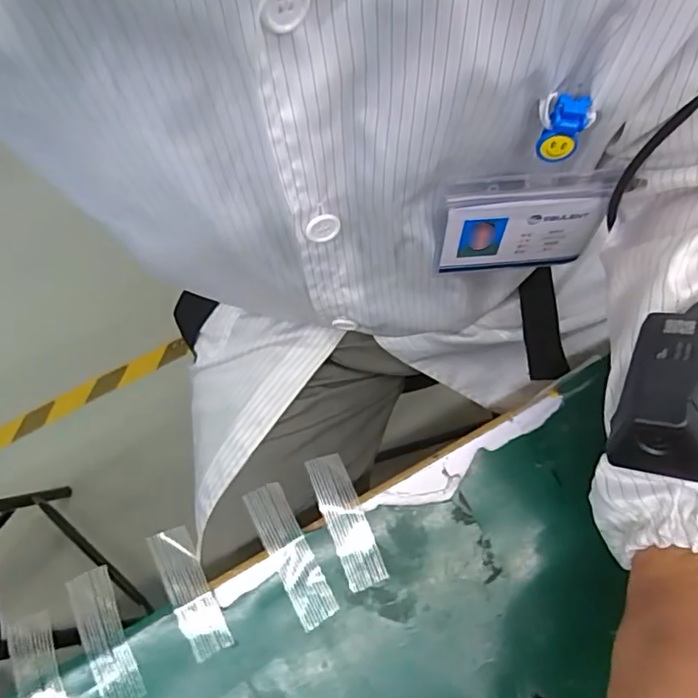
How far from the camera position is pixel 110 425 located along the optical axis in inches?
43.76

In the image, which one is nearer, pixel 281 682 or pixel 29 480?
pixel 281 682

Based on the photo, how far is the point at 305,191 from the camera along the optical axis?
27.9 cm

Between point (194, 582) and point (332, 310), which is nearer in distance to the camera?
point (194, 582)

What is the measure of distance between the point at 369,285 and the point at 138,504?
875 millimetres

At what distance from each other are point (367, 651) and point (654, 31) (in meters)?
0.30

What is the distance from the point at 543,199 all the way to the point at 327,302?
0.15m

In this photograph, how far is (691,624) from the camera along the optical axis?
154mm

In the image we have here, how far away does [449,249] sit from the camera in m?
0.33

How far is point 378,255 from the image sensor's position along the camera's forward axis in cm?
34.0

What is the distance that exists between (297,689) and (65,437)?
0.98 m

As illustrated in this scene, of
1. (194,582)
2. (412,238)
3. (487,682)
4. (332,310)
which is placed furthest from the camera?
(332,310)

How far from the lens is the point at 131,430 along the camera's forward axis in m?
1.11

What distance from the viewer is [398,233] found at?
1.019 ft

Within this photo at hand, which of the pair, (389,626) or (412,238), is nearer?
(389,626)

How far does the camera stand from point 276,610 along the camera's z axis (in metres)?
0.27

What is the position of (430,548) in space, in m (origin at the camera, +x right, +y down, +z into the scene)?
(0.043, 0.104, 0.274)

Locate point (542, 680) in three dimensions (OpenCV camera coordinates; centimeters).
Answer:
(9.3, 16.0, 24.9)

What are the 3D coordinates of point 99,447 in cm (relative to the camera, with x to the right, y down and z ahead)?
(-49.7, 19.7, 109.2)

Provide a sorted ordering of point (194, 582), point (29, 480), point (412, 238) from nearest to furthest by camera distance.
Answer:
point (194, 582)
point (412, 238)
point (29, 480)

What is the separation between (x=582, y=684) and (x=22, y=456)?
3.565 ft

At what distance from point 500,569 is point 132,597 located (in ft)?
2.58

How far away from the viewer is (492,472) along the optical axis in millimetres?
286
